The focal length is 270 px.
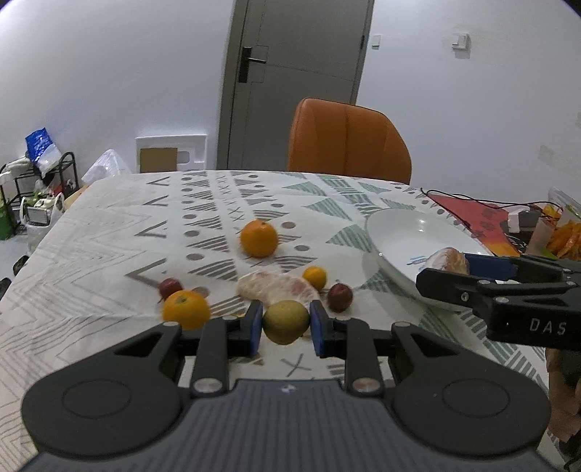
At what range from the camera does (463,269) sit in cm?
17.2

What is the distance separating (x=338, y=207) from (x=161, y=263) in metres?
0.287

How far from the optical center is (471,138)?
864mm

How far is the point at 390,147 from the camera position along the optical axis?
85.2 cm

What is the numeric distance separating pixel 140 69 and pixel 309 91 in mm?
1077

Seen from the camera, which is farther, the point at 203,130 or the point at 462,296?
the point at 203,130

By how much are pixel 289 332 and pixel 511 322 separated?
0.110m

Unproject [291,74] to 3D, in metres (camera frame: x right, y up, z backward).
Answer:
(0.019, 1.049, -1.454)

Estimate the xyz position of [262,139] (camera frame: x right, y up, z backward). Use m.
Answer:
(-0.163, 0.660, -1.652)

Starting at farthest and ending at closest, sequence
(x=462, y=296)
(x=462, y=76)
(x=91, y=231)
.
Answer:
(x=462, y=76), (x=91, y=231), (x=462, y=296)

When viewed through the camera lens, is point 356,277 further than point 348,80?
No

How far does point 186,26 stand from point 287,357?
1.722 meters

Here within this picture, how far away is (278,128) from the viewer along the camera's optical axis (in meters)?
1.637

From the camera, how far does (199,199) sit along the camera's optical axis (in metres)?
0.391

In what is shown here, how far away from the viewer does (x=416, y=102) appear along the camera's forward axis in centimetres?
113.4

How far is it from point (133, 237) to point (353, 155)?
75.6 cm

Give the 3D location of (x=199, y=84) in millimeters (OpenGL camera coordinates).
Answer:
(-523, 941, -1346)

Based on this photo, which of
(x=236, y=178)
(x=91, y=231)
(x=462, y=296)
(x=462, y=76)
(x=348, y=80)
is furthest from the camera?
(x=348, y=80)

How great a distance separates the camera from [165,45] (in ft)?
3.735

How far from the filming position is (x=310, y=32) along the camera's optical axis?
131.4cm

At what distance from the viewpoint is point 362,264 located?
1.026ft

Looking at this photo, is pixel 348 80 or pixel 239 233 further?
pixel 348 80

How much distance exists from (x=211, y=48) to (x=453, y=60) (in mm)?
1299
